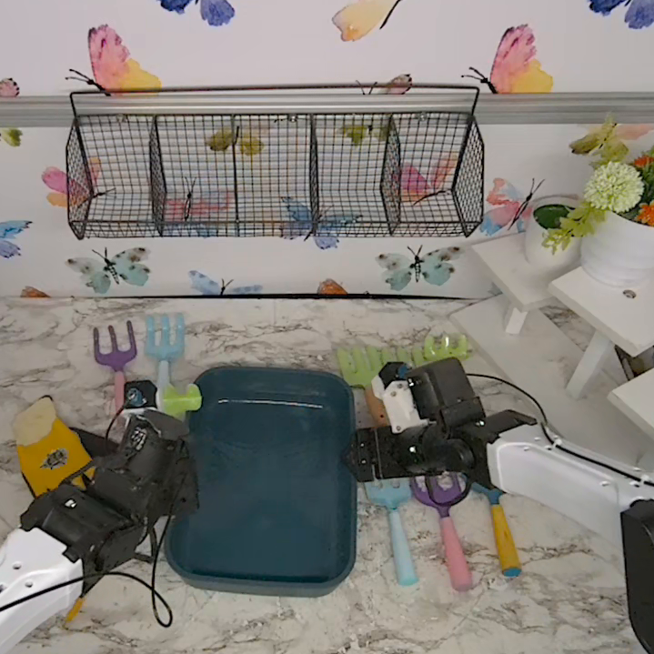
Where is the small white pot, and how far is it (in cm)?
(548, 207), 106.3 cm
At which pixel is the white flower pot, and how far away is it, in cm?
(628, 251), 89.0 cm
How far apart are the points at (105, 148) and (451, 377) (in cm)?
58.4
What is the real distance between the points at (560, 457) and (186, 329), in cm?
73.7
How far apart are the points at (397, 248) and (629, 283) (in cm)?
39.1
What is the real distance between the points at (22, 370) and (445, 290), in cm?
76.4
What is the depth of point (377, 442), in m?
0.844
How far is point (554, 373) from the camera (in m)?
1.133
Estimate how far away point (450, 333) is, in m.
1.203
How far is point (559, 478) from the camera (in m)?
0.595
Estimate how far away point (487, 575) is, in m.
0.923
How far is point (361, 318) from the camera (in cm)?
123.3
